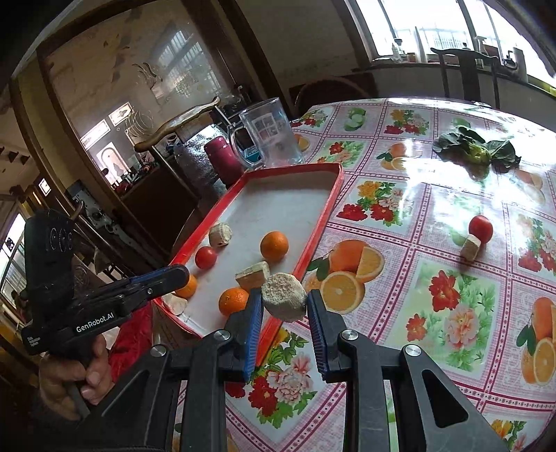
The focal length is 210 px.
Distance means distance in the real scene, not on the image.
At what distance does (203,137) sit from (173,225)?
0.675m

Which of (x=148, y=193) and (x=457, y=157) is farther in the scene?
(x=148, y=193)

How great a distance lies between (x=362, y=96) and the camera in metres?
1.285

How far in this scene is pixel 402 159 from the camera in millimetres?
304

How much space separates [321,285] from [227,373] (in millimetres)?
164

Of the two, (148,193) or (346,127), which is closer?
(346,127)

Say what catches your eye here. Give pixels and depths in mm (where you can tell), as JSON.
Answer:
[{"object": "round beige chunk", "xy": [283, 301], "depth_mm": 110}, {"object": "small tomato", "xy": [480, 228]}, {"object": "flowered tablecloth", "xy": [452, 296], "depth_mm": 147}]

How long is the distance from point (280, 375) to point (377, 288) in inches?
4.78

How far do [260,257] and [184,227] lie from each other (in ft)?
1.105

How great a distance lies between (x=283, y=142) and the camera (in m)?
0.369

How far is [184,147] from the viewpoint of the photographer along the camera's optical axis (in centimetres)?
68.2

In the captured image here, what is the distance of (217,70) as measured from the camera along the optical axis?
4.141 feet

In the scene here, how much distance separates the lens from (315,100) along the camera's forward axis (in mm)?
1528

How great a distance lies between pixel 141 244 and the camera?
1.105m

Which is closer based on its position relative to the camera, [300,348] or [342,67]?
[300,348]

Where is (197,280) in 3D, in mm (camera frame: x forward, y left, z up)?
(292, 126, -60)

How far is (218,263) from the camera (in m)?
0.301

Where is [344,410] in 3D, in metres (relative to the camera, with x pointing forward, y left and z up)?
(0.123, -0.048, -0.134)
